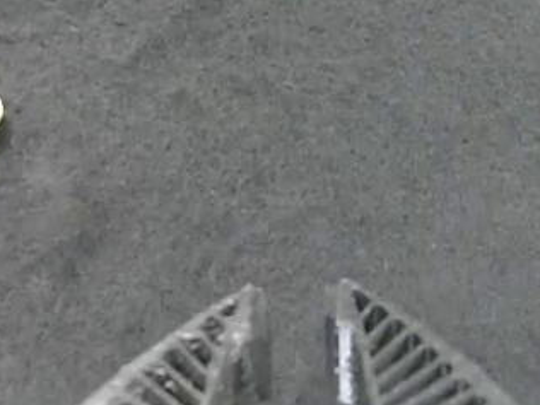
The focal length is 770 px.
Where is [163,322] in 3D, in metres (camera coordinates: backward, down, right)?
(-0.168, 0.026, -0.023)

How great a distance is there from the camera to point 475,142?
0.204 m

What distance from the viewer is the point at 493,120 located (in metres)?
0.208

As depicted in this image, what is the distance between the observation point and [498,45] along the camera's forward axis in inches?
8.59

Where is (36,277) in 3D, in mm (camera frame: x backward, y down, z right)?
(-165, 16, -48)

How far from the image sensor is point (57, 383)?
158mm

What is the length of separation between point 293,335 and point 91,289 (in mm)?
45

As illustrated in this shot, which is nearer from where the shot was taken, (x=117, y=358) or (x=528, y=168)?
(x=117, y=358)

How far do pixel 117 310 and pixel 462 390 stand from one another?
3.24 inches

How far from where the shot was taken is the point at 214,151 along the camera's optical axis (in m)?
0.184

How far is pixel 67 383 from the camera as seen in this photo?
15.9cm

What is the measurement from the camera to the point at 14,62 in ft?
0.590

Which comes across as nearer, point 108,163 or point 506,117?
point 108,163

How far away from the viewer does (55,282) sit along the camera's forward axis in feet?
0.542

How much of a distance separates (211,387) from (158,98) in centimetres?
9.7

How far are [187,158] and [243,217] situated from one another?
19mm

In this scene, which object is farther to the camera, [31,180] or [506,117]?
[506,117]

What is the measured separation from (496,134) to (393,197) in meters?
0.038

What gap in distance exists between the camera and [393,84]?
8.02 inches

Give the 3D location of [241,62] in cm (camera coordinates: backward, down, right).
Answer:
(-19.4, -3.5, -0.7)
